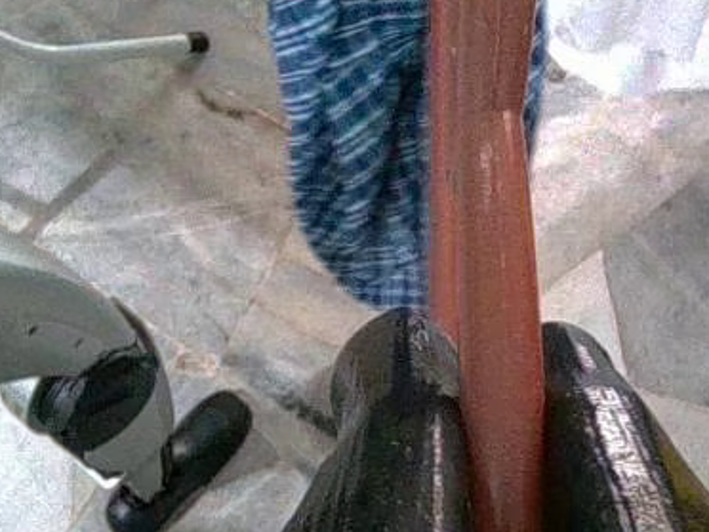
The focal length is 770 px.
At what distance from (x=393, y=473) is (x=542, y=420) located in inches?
0.69

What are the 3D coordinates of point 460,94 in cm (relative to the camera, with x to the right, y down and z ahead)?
(1.3, -2.1, 9.5)

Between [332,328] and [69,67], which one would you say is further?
[69,67]

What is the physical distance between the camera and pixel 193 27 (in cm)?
109.3

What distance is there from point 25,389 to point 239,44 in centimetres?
68.9

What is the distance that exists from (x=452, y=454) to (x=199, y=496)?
0.809m

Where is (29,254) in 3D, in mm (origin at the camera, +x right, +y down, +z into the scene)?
(-165, -5, 412)

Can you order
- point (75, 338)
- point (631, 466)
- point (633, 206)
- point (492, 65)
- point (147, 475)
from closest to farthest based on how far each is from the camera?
point (631, 466) < point (492, 65) < point (75, 338) < point (147, 475) < point (633, 206)

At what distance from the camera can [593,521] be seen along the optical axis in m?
0.059

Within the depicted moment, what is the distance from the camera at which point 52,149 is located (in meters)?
1.030

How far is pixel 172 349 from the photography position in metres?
0.891

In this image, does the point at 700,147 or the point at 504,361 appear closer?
the point at 504,361

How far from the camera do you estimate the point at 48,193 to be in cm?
100.2

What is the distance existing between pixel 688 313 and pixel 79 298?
667 millimetres

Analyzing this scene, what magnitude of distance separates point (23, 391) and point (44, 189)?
56.5cm

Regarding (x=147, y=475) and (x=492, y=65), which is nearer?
(x=492, y=65)

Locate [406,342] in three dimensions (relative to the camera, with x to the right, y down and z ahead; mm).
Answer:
(6, 8, 82)

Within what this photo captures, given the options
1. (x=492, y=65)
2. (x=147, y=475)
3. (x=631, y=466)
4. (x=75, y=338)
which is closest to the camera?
(x=631, y=466)

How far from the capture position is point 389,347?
0.082 metres

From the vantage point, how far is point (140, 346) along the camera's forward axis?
529mm

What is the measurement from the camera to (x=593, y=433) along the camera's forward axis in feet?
0.215

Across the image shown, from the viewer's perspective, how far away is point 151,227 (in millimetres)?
963

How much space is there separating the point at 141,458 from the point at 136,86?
0.574 m
